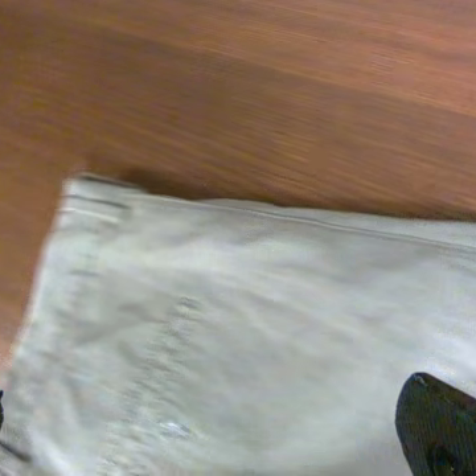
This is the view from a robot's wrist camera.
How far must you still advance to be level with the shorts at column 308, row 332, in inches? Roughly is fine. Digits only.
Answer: 6
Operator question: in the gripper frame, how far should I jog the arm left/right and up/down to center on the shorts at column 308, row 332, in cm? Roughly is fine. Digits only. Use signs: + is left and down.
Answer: -7, 9
